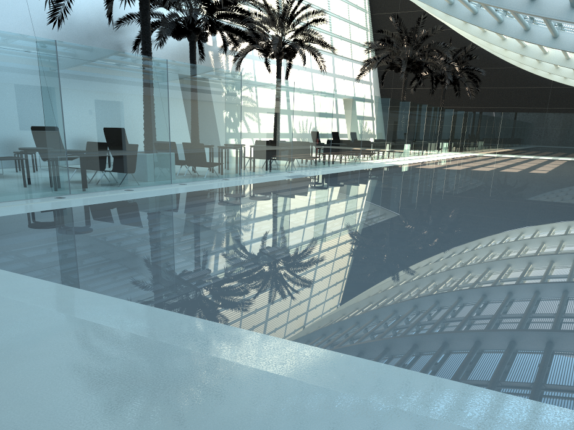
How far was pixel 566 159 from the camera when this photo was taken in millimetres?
34167

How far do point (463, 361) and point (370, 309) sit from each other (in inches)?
42.8

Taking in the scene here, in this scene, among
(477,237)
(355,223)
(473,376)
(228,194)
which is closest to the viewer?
(473,376)

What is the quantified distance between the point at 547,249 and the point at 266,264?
3769mm

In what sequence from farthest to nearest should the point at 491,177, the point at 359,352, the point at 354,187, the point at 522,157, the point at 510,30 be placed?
the point at 522,157
the point at 510,30
the point at 491,177
the point at 354,187
the point at 359,352

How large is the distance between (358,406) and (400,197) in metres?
9.81

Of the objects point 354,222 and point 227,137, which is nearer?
point 354,222

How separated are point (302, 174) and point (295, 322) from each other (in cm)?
1327

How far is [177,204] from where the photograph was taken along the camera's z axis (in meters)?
9.89

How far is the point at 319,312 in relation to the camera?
4.20 meters

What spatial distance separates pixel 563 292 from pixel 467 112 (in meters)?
34.7

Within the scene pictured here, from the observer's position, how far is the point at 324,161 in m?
19.7

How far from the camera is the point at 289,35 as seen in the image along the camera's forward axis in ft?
102

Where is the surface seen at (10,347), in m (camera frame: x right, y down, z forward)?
(-1.71, 0.81, 3.22)

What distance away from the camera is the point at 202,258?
586cm

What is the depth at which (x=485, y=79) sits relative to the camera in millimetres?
38440

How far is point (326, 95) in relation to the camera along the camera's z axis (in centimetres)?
1927

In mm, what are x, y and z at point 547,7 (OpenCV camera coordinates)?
(6252, -4894, 14125)

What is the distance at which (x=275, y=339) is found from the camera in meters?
3.61

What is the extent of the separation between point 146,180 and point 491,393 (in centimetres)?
1026

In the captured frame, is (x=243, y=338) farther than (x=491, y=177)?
No

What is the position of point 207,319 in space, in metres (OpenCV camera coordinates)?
(-0.60, 0.78, 3.95)

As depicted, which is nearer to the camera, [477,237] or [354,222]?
[477,237]
